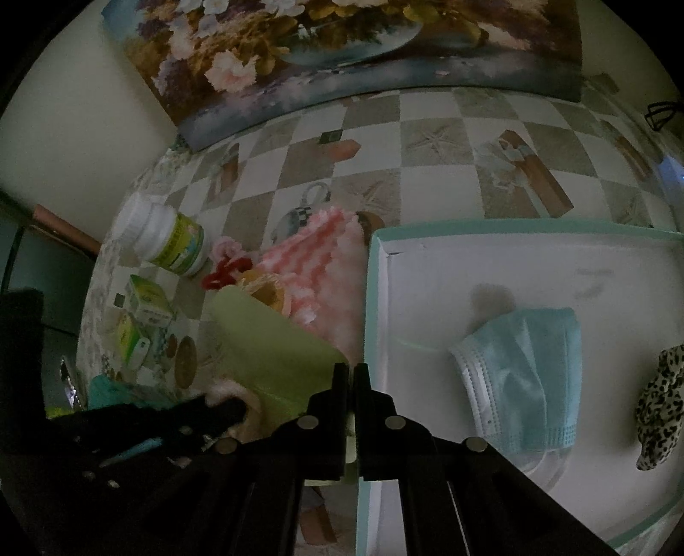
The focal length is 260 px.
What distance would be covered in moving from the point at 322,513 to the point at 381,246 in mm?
191

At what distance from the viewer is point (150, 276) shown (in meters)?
0.288

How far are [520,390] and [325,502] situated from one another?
14.6 centimetres

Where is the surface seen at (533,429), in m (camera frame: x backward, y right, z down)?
(-0.098, 0.096, 0.066)

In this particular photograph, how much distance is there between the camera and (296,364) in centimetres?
13.8

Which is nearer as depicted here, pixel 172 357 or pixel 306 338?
pixel 306 338

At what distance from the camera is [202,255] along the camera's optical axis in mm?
239

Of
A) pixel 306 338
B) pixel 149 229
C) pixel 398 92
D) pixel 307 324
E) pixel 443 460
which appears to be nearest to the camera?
pixel 443 460

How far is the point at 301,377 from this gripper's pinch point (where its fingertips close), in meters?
0.028

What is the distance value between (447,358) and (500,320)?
0.125ft

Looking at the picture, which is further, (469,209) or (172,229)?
(172,229)

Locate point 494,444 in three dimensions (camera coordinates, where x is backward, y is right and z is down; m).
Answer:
(-0.111, 0.081, 0.078)

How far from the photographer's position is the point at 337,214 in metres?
0.180

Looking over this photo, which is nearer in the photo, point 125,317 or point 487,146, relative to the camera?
point 487,146

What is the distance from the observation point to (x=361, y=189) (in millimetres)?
201

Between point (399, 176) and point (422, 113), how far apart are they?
3.64 inches

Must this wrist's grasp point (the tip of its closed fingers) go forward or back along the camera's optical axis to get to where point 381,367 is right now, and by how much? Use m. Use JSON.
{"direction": "forward", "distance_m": 0.023}

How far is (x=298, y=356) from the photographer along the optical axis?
0.451ft

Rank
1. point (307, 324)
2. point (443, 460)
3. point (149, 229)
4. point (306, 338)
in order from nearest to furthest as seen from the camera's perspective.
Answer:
point (443, 460), point (306, 338), point (307, 324), point (149, 229)

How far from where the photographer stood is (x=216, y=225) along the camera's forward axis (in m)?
0.258

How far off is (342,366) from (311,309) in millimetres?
50

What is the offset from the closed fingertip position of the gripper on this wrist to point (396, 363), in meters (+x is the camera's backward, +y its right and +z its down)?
(-0.024, 0.029, 0.001)

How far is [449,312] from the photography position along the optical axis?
0.493 feet

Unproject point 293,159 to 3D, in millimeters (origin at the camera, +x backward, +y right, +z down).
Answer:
(-242, -55, -148)

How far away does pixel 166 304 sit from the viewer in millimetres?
247

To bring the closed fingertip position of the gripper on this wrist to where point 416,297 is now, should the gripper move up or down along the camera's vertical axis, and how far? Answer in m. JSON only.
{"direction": "up", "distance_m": 0.039}

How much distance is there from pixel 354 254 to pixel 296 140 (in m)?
0.182
